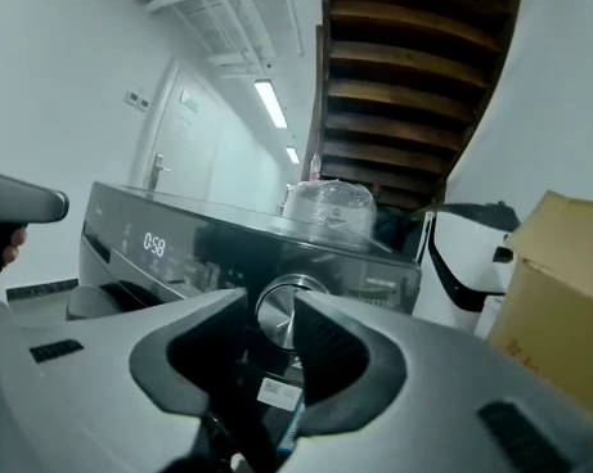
the dial located at (287, 309) camera depth = 0.16 m
the spot at (215, 125) camera distance = 1.96 m
distance camera to the spot at (185, 121) = 1.50 m
